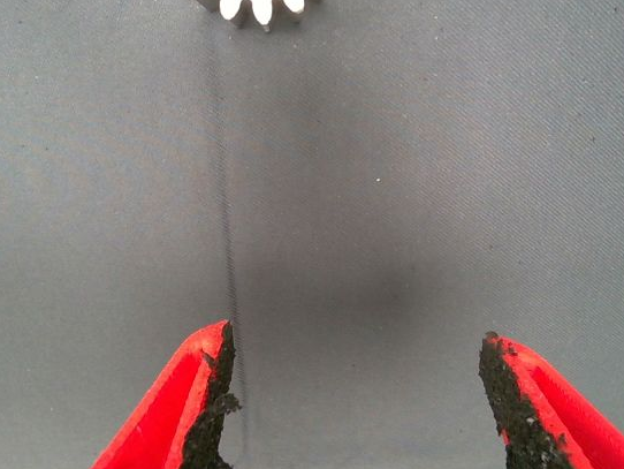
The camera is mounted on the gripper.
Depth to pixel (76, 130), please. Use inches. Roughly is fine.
About 7 inches

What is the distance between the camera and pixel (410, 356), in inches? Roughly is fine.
About 8 inches

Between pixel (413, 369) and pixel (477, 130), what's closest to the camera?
Pixel (477, 130)

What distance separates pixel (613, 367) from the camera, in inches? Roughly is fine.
About 9 inches

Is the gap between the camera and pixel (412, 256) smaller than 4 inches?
Nope

